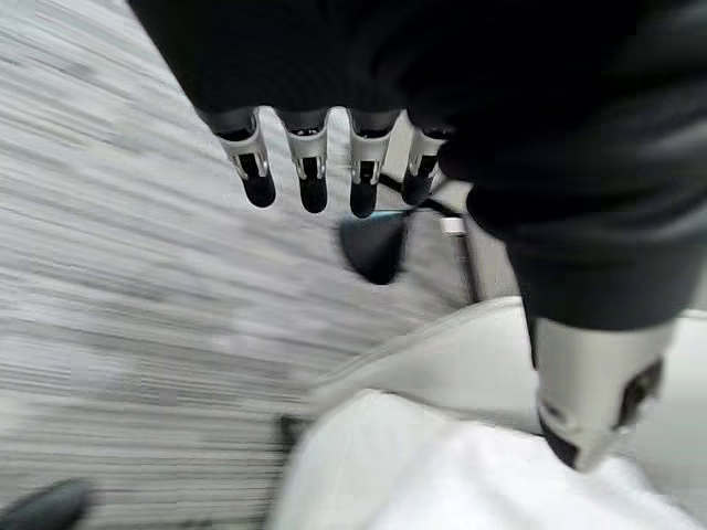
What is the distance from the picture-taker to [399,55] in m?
0.057

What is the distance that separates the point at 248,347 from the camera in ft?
2.104

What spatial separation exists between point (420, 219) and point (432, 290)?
0.285 m

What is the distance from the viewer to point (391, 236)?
908 mm

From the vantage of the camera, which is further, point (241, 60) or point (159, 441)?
point (159, 441)

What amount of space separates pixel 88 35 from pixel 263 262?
632mm

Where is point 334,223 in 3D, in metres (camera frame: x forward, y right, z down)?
(0.934, -0.073, -0.166)

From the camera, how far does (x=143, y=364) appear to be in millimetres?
536

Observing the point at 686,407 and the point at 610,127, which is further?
the point at 686,407

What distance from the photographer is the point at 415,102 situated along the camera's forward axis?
0.064 m

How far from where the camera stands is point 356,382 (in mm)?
424

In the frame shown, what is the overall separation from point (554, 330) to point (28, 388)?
0.620m

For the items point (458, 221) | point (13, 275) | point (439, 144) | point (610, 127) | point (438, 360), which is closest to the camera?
point (610, 127)

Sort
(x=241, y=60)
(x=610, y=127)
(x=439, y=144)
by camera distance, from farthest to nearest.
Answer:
(x=439, y=144)
(x=241, y=60)
(x=610, y=127)

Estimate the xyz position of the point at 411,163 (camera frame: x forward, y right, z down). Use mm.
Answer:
(150, 22, -53)

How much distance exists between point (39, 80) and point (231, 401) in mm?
707

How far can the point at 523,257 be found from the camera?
67mm

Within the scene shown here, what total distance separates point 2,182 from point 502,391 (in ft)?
2.519

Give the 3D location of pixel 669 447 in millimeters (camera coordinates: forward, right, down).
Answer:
(387, 347, 183)

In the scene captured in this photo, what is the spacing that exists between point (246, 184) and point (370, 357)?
11.89 inches

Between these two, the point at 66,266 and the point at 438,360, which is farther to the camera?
the point at 66,266

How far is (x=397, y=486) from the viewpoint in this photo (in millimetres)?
287

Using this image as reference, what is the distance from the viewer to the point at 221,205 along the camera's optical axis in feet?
2.454
